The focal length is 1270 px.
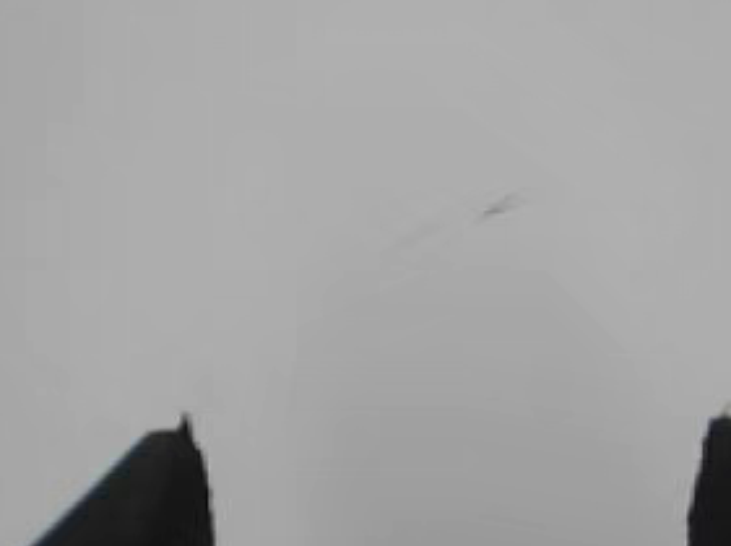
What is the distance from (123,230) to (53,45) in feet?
0.27

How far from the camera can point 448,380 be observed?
349mm

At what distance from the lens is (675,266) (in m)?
0.36

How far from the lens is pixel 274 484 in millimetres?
337

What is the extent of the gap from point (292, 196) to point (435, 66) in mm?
67

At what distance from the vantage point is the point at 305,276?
1.221 ft

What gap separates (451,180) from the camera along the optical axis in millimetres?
386

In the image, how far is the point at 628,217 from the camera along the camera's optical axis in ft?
1.22

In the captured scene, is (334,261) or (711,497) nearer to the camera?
(711,497)

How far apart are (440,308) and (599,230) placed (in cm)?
5.3

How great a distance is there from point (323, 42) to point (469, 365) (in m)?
0.13

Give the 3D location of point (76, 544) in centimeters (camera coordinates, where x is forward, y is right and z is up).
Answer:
(9.6, -2.1, -2.0)

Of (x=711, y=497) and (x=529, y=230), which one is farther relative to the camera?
(x=529, y=230)

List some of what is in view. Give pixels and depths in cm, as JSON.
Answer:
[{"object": "white table", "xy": [282, 79], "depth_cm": 41.5}]

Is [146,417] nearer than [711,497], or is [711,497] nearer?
[711,497]

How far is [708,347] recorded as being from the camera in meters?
0.35

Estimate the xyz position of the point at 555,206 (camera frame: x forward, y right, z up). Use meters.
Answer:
(0.377, 0.057, 0.020)

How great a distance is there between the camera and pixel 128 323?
1.212 ft
